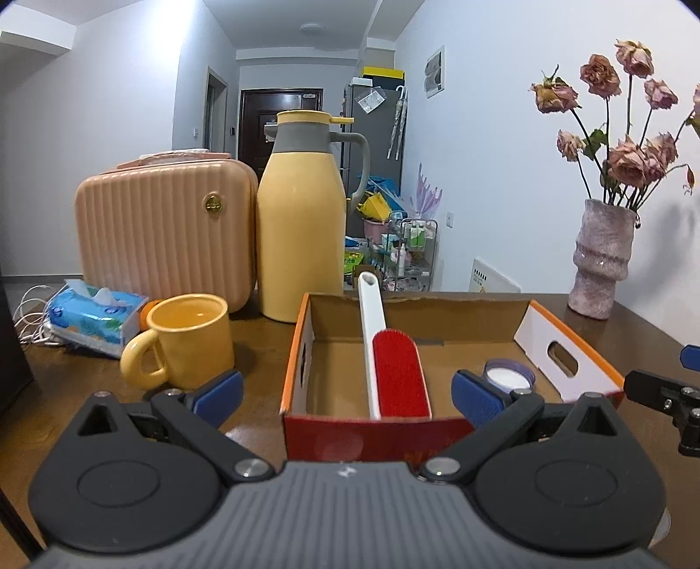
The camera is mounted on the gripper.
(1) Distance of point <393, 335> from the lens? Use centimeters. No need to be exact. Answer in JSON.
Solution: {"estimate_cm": 34}
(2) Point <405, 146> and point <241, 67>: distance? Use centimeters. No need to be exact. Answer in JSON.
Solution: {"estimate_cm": 298}
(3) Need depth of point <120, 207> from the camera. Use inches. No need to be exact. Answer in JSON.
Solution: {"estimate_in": 15}
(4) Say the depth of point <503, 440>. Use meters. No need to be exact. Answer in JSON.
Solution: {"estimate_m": 0.07}
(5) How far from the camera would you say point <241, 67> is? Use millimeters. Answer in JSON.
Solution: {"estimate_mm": 3722}
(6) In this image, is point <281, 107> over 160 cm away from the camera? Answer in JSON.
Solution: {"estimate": true}
